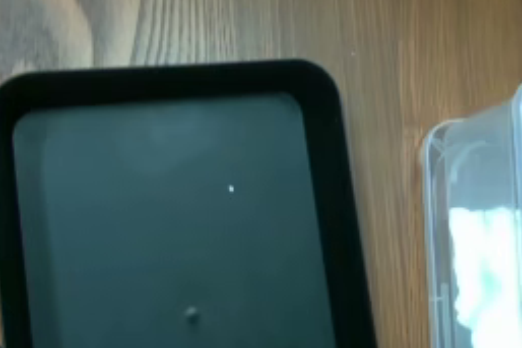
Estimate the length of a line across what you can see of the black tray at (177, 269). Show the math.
True span ≈ 19.8 cm
Opposite edges: (4, 315), (363, 276)
Span in pixels = √((363 - 4)² + (315 - 276)²) = 361 px
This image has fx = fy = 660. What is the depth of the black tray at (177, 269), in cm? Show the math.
Depth = focal length · true span / span in pixels = 660 · 19.8 / 361 = 36.2 cm
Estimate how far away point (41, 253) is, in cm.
34.8
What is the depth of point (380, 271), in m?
0.42
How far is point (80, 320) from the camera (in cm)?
35.0
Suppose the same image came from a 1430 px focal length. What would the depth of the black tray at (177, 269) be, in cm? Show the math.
Depth = focal length · true span / span in pixels = 1430 · 19.8 / 361 = 78.4 cm
